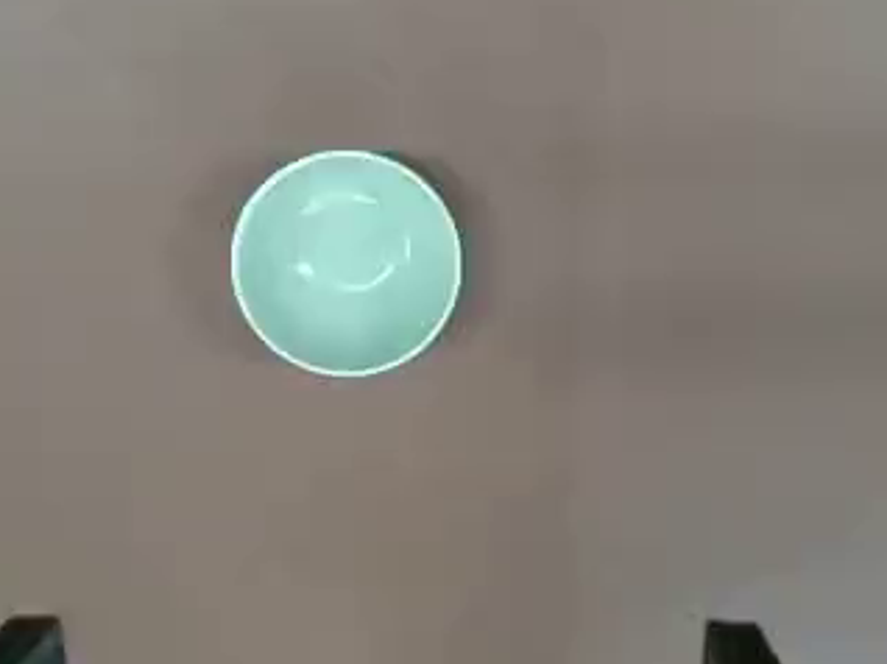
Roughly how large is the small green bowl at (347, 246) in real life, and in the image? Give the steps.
Actual size ≈ 12.2 cm
Opposite edges: (232, 263), (461, 263)
Apparent size = 461 - 232 = 229 px
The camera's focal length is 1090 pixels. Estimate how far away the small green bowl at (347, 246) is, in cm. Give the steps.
Depth = focal length * actual size / apparent size = 1090 * 12.2 / 229 = 58.1 cm
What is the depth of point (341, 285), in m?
0.602
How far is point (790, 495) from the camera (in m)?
0.659
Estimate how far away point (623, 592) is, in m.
0.667
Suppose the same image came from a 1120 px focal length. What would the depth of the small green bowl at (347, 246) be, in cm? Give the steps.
Depth = focal length * actual size / apparent size = 1120 * 12.2 / 229 = 59.7 cm
